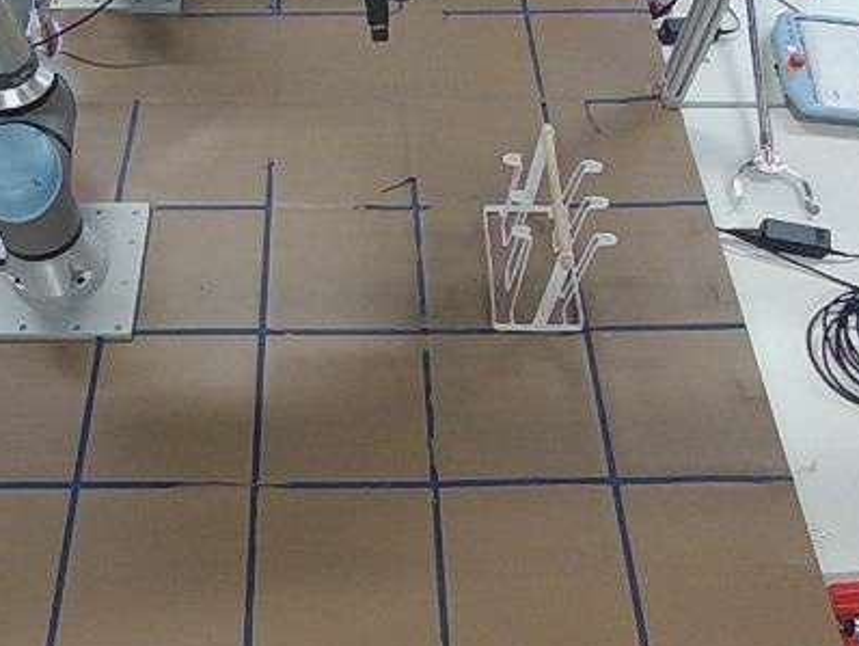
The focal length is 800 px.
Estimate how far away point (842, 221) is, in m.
1.367
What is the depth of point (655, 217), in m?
1.274
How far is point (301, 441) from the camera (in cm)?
109.0
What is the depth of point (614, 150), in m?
1.352
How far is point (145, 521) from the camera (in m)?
1.038
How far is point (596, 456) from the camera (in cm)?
107.6
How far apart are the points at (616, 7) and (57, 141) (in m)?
1.095
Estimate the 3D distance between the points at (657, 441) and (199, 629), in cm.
65.3
